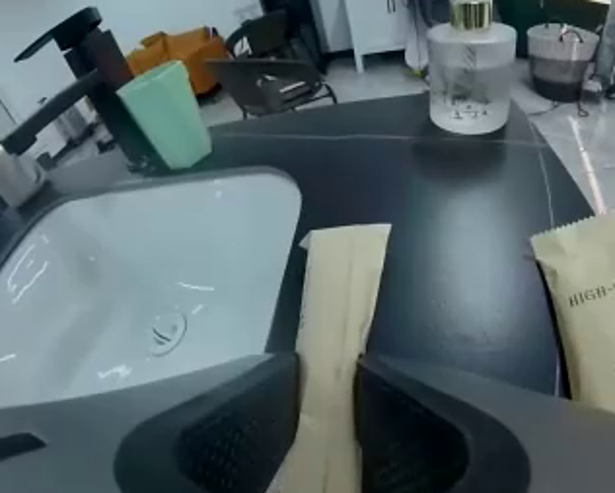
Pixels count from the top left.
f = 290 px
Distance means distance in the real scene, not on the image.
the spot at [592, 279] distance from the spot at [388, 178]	14 centimeters
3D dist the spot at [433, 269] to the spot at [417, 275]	1 centimeter
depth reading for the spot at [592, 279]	9 centimeters
